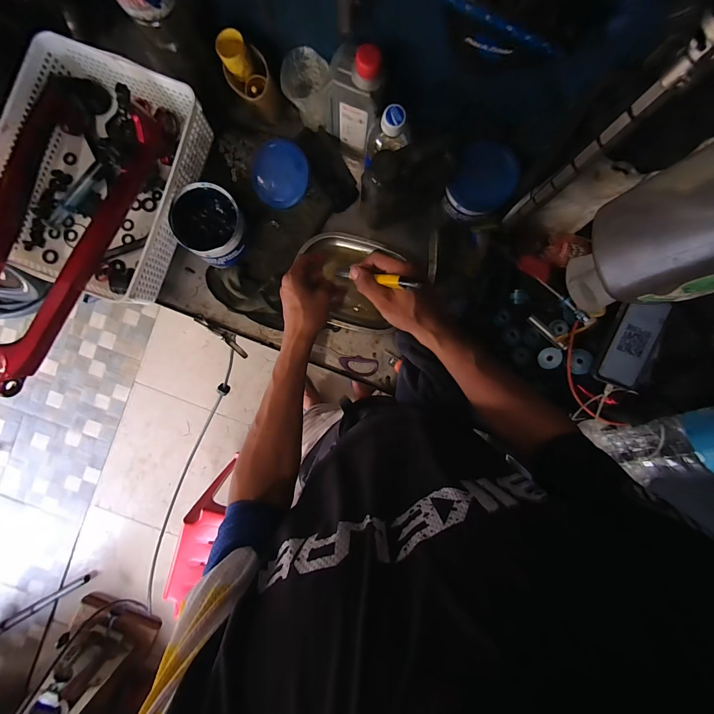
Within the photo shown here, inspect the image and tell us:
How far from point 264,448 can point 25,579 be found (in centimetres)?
194.4

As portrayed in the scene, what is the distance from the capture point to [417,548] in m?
0.234

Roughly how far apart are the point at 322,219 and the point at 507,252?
314mm

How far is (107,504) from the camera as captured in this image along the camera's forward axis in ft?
4.806

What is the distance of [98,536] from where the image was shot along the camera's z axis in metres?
1.486

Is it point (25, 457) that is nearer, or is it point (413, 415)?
point (413, 415)

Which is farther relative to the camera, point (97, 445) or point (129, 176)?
point (97, 445)

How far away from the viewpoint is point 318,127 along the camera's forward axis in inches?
20.69

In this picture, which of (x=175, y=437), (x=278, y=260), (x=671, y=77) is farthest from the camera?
(x=175, y=437)

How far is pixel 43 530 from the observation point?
1.503 meters

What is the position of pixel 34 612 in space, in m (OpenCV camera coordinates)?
(-1.469, 1.164, 1.464)

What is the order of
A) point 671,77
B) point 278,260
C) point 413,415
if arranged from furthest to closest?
point 278,260
point 413,415
point 671,77

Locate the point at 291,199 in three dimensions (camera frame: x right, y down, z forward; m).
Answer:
(-0.111, -0.266, 0.544)

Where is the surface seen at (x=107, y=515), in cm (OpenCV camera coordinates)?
(-114.8, 72.8, 148.1)

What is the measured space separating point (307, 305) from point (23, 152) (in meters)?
0.474

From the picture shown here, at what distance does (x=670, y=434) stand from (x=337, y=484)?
538 mm

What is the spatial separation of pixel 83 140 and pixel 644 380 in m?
0.982

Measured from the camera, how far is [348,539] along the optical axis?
0.840ft

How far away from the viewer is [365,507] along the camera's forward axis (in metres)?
0.290

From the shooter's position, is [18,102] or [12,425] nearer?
[18,102]

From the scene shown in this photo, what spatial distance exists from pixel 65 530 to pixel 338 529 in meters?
1.959

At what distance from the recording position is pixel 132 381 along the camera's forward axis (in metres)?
1.488

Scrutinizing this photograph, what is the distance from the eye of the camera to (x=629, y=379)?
51.0 cm
